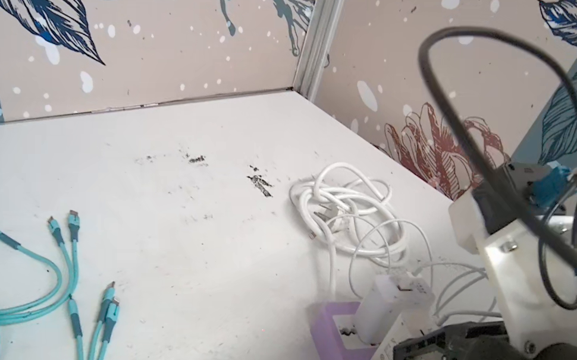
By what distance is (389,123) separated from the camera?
0.80 metres

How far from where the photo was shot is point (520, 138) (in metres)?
0.64

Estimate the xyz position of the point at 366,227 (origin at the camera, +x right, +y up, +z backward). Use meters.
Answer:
(0.101, -0.061, -0.529)

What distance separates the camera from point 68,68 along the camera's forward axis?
561 millimetres

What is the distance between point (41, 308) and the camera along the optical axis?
0.998 feet

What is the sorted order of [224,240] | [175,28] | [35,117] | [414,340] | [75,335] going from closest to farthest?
1. [414,340]
2. [75,335]
3. [224,240]
4. [35,117]
5. [175,28]

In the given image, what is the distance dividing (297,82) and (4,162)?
0.60 meters

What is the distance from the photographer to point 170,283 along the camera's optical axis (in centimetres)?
36.2

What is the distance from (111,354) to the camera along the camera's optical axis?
0.29 metres

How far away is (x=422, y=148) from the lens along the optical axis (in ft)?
2.49

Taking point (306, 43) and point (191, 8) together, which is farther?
point (306, 43)

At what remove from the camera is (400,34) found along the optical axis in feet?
2.46

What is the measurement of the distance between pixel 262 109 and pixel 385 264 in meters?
0.37

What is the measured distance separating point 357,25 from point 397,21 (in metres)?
0.08

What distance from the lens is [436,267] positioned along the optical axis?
50.2cm

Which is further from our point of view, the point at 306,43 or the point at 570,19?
the point at 306,43

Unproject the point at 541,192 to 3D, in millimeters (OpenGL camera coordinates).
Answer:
(136, -8, -225)

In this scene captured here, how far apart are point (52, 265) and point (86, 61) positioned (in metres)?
0.34

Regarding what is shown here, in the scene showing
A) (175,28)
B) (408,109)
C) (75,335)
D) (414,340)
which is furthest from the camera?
(408,109)

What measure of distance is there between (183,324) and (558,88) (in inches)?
23.02

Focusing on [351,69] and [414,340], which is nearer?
[414,340]

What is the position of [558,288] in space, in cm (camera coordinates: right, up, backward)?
(13.6, -5.2, -20.5)

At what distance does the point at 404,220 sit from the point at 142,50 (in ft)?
1.48
